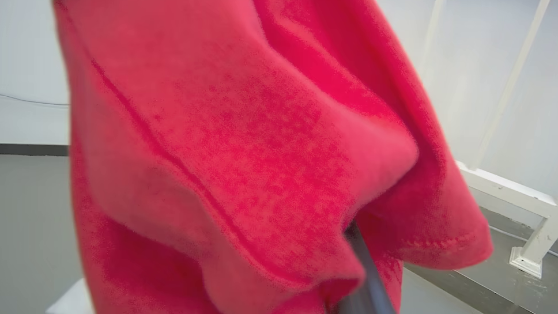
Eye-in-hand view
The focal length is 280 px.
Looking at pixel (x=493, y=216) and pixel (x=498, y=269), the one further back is pixel (x=493, y=216).
